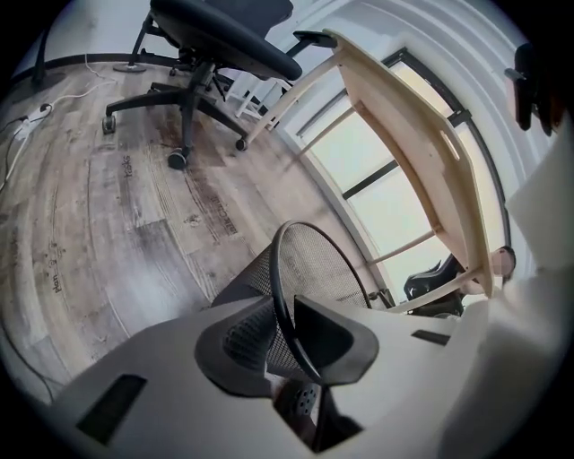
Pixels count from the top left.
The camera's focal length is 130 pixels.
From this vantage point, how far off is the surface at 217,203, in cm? Approximately 42.9 cm
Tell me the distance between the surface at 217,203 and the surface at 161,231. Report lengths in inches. Approximately 7.8 in
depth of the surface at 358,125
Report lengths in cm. Approximately 111.2 cm
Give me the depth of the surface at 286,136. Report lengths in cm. Approximately 126.9 cm
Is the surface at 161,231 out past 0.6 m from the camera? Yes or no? No
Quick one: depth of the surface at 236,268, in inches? Approximately 14.7 in
